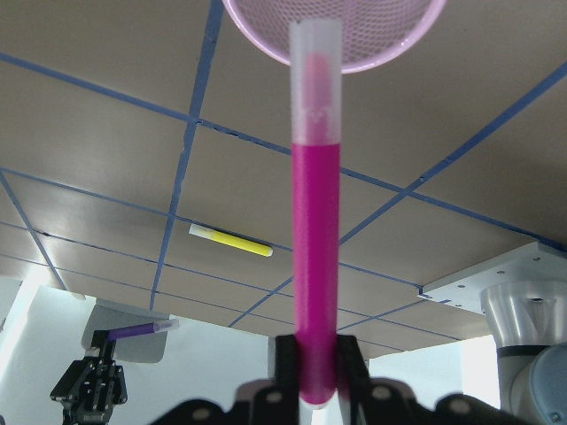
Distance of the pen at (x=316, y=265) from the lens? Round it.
0.13m
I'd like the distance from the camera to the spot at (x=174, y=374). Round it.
2.02m
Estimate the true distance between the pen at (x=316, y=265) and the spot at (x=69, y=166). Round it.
0.48m
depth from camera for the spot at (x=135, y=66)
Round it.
0.34m
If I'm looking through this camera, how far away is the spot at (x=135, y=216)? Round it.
0.62m
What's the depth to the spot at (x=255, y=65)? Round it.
0.33m
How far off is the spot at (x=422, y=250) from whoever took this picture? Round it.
0.58m
